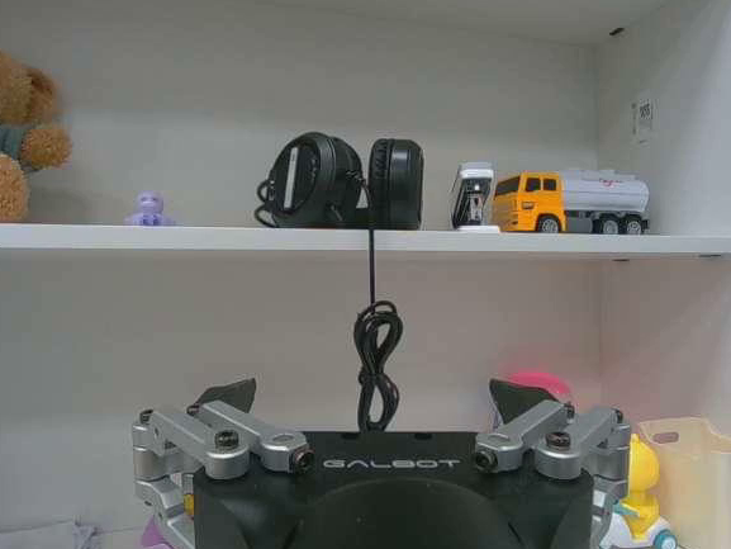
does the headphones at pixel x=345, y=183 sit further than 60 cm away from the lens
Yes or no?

No

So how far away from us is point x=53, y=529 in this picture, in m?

~0.552 m

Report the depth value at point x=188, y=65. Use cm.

~61.7 cm

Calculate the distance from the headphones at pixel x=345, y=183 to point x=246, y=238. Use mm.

~106 mm

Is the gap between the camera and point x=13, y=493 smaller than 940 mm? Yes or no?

Yes

